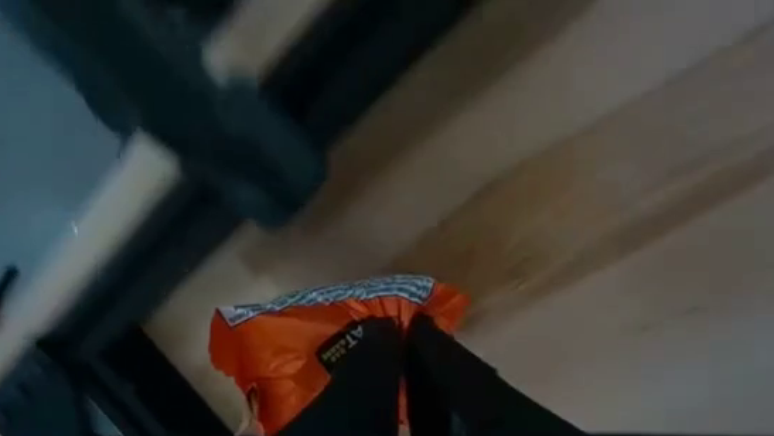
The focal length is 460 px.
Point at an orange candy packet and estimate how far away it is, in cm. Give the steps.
Position in the image: (317, 333)
Endpoints: (233, 379), (414, 276)
Size in pixels = √((414 - 233)² + (379 - 276)²) = 208 px
Physical size ≈ 5.1 cm
Depth = focal length × physical size / size in pixels = 460 × 5.1 / 208 = 11.3 cm
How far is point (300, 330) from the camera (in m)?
0.11
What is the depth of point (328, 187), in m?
0.13
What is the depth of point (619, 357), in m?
0.12
